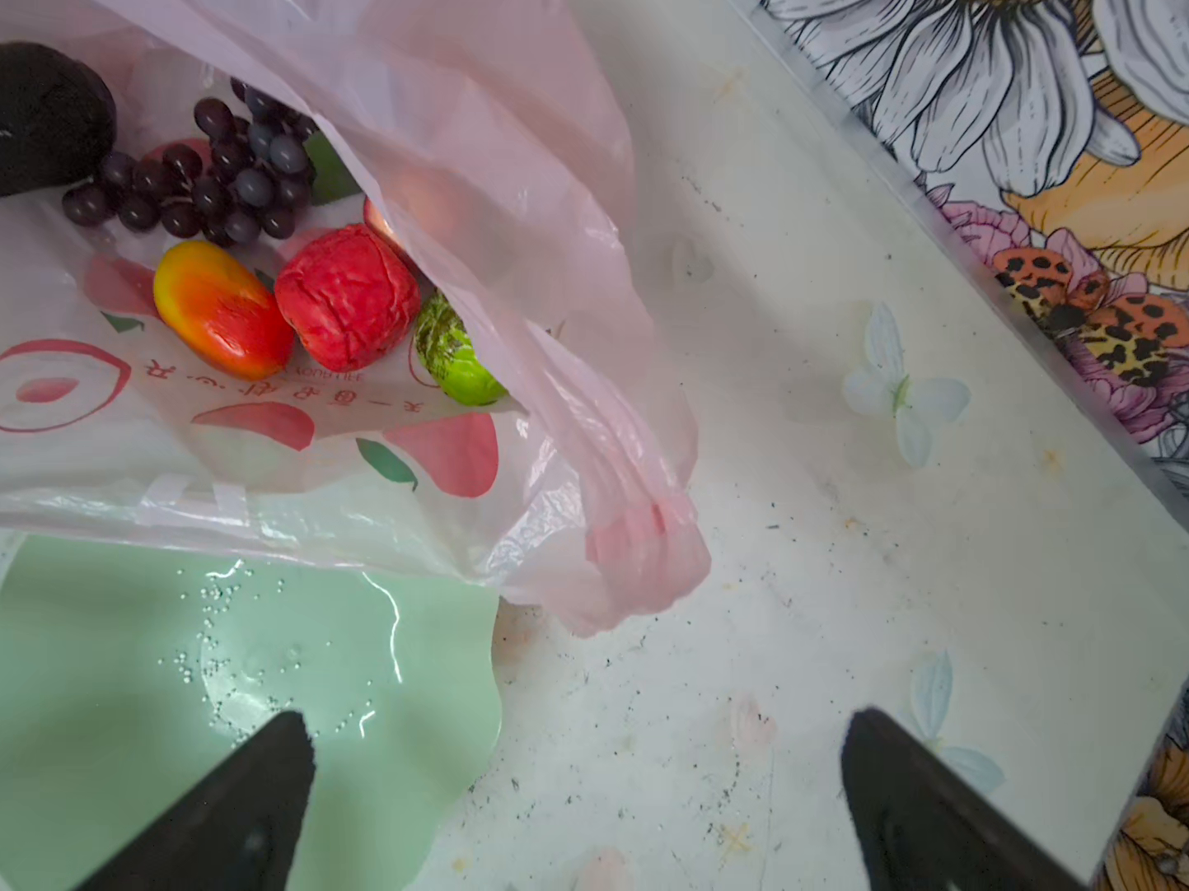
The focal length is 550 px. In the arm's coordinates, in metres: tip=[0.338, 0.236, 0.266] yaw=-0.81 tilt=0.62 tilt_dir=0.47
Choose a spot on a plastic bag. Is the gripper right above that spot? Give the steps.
Plastic bag: at (8, 398)
Where the gripper would land: (487, 567)
Gap right in the picture ≈ -0.193 m
Gap up in the picture ≈ 0.077 m
Picture right, in the arm's axes = (cos(yaw), sin(yaw)) = (cos(-0.81), sin(-0.81)) = (0.689, -0.724)
Picture up, in the arm's axes = (-sin(yaw), cos(yaw)) = (0.724, 0.689)
Move = gap right × picture right + gap up × picture up = -0.193 × (0.689, -0.724) + 0.077 × (0.724, 0.689) = (-0.077, 0.193) m
Target = tip + move = (0.338, 0.236) + (-0.077, 0.193) = (0.261, 0.429) m
Length of the move = √((-0.077)² + 0.193²) = 0.208 m
Lined up (within 0.02 m)? 0.208 ≥ 0.02, so no
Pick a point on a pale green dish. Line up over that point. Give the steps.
Pale green dish: at (145, 652)
Where the gripper would land: (487, 567)
Gap right in the picture ≈ -0.178 m
Gap up in the picture ≈ -0.035 m
Picture right, in the arm's axes = (cos(yaw), sin(yaw)) = (cos(-0.81), sin(-0.81)) = (0.689, -0.724)
Picture up, in the arm's axes = (-sin(yaw), cos(yaw)) = (0.724, 0.689)
Move = gap right × picture right + gap up × picture up = -0.178 × (0.689, -0.724) + (-0.035) × (0.724, 0.689) = (-0.148, 0.105) m
Target = tip + move = (0.338, 0.236) + (-0.148, 0.105) = (0.190, 0.341) m
Length of the move = √((-0.148)² + 0.105²) = 0.181 m
Lined up to begin with (within 0.02 m)? 0.181 ≥ 0.02, so no
